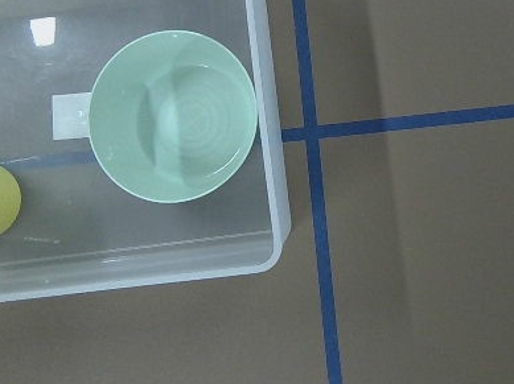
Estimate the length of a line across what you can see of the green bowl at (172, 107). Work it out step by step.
Real size ~ 12.3 cm
Edges: (173, 31), (173, 202)
Apparent size = 202 - 31 = 171 px
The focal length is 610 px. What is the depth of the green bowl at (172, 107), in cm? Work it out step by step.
Depth = focal length * real size / apparent size = 610 * 12.3 / 171 = 43.9 cm
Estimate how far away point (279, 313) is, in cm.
45.4
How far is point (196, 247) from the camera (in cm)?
46.2
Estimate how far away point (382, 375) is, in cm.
44.6
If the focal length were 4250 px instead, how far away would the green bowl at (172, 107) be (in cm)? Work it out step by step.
Depth = focal length * real size / apparent size = 4250 * 12.3 / 171 = 305.7 cm
